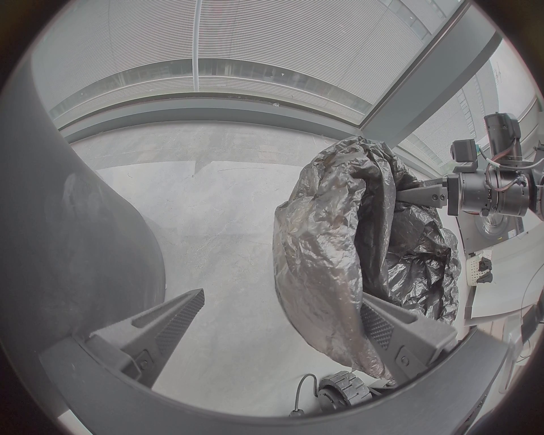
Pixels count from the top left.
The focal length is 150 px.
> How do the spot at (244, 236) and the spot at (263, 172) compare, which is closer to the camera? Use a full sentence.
Checking the spot at (244, 236) against the spot at (263, 172), the one with less depth is the spot at (244, 236).
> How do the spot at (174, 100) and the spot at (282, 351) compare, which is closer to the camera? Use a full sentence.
Checking the spot at (174, 100) against the spot at (282, 351), the one with less depth is the spot at (282, 351).
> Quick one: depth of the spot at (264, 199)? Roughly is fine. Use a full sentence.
From where the picture was taken, the spot at (264, 199) is about 34cm away.
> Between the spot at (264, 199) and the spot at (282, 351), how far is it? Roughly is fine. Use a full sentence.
The vector from the spot at (282, 351) to the spot at (264, 199) has a length of 34cm.
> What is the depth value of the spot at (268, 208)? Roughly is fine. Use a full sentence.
The spot at (268, 208) sits 34cm from the camera.
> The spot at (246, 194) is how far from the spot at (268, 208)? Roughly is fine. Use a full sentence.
From the spot at (268, 208) to the spot at (246, 194) it is 6cm.
